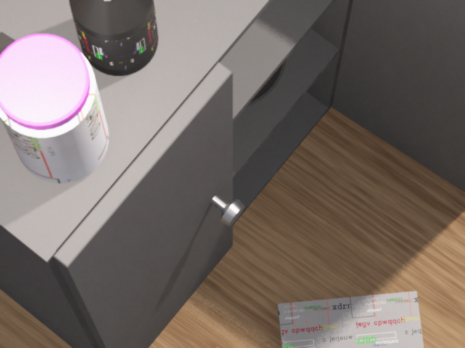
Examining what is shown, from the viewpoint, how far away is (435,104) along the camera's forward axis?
5.538 ft

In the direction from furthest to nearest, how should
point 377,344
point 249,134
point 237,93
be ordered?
point 377,344 > point 249,134 > point 237,93

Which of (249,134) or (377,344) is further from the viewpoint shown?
(377,344)

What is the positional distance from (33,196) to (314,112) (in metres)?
0.711

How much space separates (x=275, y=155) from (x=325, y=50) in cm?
21.8

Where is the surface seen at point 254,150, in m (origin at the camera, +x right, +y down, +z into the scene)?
(0.023, -0.024, 1.678)

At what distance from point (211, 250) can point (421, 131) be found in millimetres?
265

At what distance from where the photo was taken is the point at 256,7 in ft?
4.202

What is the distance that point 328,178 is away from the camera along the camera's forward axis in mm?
1893

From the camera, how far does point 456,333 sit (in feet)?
6.058

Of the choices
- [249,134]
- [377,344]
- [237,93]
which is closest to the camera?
[237,93]

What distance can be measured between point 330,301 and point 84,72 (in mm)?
789

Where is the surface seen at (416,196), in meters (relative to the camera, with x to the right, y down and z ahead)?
(0.213, 0.026, 1.888)

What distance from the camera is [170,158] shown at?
128.2 centimetres

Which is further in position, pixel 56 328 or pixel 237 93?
pixel 56 328

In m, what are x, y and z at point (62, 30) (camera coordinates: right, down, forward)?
(-0.133, -0.113, 1.276)

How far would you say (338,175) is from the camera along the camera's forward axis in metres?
1.894

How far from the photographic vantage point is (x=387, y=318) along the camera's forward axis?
1.833m

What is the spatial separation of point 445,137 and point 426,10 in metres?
0.298

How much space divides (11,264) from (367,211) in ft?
1.777

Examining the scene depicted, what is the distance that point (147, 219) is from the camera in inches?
53.68

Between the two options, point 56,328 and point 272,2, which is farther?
point 56,328

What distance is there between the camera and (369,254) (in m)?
1.870
